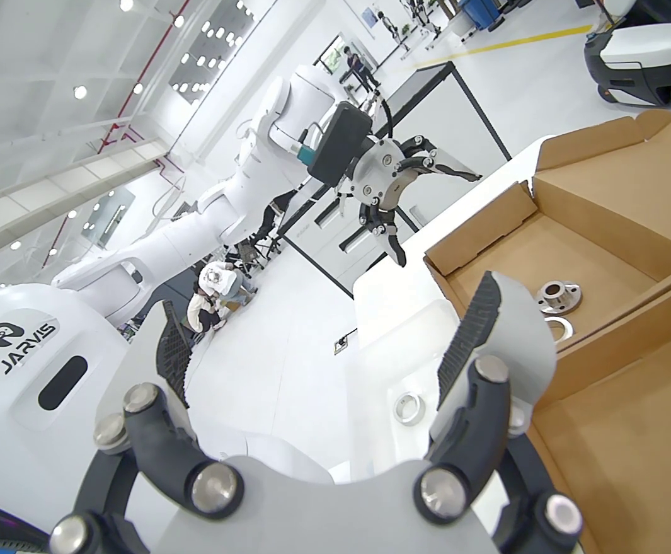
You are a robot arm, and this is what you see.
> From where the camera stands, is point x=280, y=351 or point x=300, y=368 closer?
point x=300, y=368
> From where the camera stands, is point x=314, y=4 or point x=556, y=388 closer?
point x=556, y=388
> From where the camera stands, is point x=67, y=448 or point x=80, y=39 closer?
point x=67, y=448
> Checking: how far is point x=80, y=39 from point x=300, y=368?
~5.19m
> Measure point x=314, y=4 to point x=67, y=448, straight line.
~6.83m
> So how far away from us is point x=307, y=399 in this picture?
~2.04m
